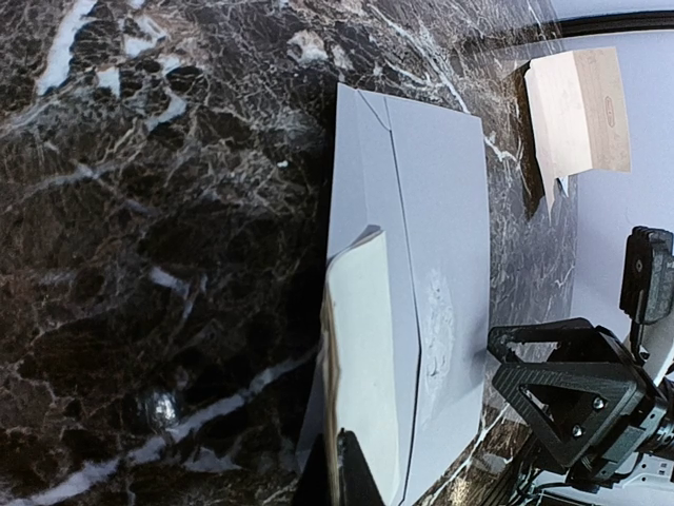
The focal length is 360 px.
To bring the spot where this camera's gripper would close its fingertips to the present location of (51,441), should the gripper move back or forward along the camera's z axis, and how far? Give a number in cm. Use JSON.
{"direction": "back", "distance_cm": 3.4}

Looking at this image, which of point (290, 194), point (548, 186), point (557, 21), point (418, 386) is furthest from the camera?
point (557, 21)

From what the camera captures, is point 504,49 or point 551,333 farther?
point 504,49

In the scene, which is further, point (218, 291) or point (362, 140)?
point (362, 140)

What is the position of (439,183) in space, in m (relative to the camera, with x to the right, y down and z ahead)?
(0.052, -0.033, 0.162)

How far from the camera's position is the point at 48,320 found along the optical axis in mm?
60

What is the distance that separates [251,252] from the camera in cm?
9.6

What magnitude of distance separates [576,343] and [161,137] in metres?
0.257

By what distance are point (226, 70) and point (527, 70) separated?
1.052 ft

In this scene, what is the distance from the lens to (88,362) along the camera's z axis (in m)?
0.067

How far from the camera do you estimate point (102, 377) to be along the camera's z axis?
0.226 feet

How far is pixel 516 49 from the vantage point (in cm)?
26.0

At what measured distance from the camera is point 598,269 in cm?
54.3

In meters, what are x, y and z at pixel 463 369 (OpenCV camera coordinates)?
(0.082, 0.069, 0.200)

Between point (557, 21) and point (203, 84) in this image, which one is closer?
point (203, 84)

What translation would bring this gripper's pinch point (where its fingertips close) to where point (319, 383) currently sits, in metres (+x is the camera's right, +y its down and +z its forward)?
(-0.005, -0.010, 0.025)

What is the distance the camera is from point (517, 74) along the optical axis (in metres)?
0.257

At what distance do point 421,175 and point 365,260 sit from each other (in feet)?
0.173

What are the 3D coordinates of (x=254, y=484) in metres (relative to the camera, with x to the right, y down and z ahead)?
(-0.024, 0.075, 0.100)

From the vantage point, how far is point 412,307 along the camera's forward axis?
152 millimetres

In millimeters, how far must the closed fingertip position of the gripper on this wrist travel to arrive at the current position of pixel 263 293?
48

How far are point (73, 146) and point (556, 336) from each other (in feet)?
0.850

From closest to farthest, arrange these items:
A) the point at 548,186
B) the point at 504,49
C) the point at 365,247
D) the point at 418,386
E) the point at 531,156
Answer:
1. the point at 365,247
2. the point at 418,386
3. the point at 504,49
4. the point at 531,156
5. the point at 548,186

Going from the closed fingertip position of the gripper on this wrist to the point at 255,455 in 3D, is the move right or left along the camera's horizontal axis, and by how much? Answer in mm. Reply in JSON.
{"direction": "left", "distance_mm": 25}

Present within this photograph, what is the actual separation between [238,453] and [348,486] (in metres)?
0.046

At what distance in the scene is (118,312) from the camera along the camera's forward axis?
0.072 meters

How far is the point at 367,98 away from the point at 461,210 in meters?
0.086
